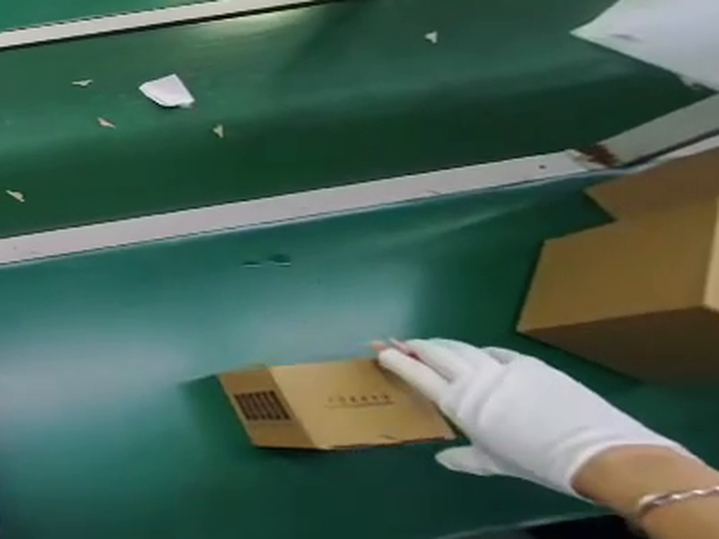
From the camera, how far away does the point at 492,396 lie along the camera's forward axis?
2.334ft

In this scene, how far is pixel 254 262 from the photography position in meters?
0.853

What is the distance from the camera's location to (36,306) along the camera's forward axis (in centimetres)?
66.8

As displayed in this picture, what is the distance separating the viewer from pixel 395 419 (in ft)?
2.511

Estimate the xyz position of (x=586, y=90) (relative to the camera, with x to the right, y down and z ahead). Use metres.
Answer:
(0.308, -0.339, 1.341)

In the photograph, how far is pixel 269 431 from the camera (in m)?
0.753

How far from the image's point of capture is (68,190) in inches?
31.67

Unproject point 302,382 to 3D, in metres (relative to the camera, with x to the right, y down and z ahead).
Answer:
(-0.011, 0.140, 0.717)

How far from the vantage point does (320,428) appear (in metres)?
0.718

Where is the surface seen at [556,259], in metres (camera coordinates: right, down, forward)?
(0.215, -0.019, 1.106)

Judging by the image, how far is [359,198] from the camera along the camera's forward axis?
1.013 m

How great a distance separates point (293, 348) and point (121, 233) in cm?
23.0

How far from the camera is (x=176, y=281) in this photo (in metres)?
0.781
